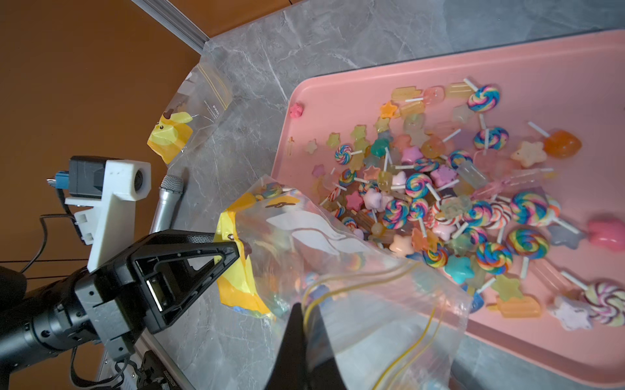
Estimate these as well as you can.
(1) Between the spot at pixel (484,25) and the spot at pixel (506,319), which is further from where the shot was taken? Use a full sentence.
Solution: When the spot at pixel (506,319) and the spot at pixel (484,25) are compared by camera distance, the farther is the spot at pixel (484,25).
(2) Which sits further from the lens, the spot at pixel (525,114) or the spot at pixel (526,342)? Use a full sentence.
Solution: Depth comparison of the spot at pixel (526,342) and the spot at pixel (525,114): the farther is the spot at pixel (525,114).
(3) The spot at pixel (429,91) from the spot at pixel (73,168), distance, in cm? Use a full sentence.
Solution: Measured point to point, the spot at pixel (429,91) and the spot at pixel (73,168) are 36.3 centimetres apart.
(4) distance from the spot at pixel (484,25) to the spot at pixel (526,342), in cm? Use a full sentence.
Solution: The distance separating the spot at pixel (484,25) and the spot at pixel (526,342) is roughly 30.9 centimetres.
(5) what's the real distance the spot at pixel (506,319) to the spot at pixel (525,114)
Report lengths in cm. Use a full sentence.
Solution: The actual distance between the spot at pixel (506,319) and the spot at pixel (525,114) is close to 18.3 centimetres.
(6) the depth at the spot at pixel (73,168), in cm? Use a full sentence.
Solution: Relative to the camera, the spot at pixel (73,168) sits at a depth of 17.7 centimetres.
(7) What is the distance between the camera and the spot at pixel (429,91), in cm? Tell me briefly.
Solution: The depth of the spot at pixel (429,91) is 26.7 centimetres.
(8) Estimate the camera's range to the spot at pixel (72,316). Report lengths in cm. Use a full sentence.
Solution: From the viewpoint of this photo, the spot at pixel (72,316) is 17.8 centimetres away.
